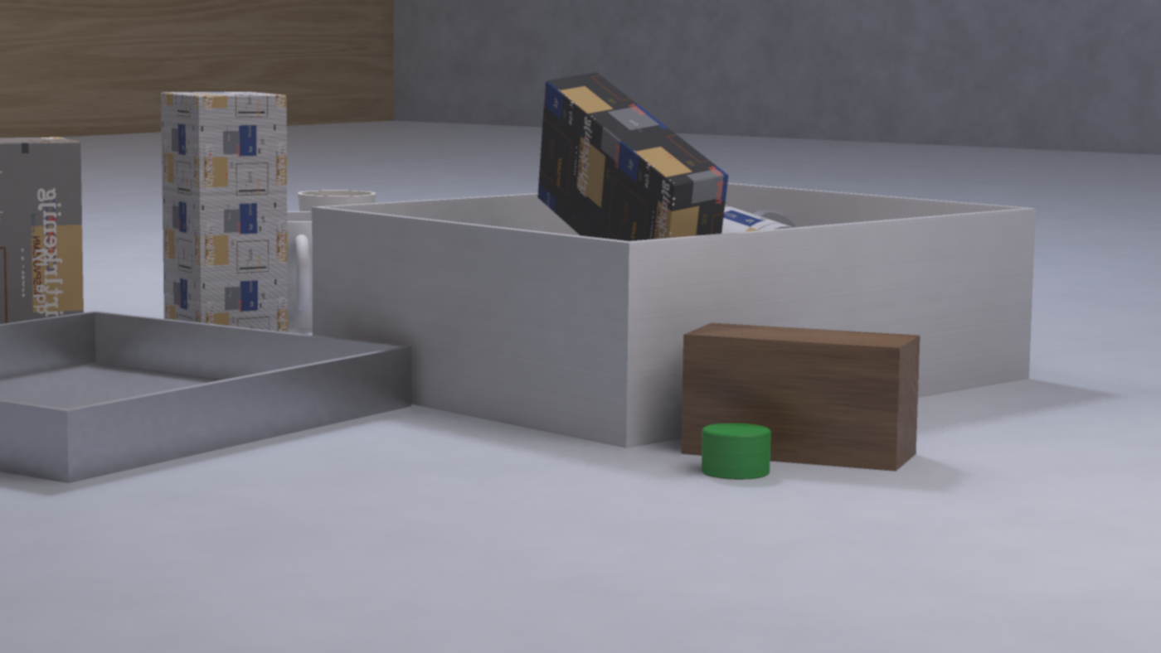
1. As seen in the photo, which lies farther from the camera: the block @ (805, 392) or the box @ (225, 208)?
the box
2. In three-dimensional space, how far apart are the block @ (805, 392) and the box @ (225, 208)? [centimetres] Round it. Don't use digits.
fifty-seven centimetres
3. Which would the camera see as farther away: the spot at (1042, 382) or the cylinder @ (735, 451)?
the spot at (1042, 382)
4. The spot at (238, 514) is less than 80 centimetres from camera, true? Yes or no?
no
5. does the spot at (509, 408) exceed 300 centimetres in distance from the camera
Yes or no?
no
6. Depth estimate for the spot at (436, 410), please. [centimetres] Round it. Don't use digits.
one hundred forty-three centimetres
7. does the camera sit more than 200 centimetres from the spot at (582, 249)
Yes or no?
no
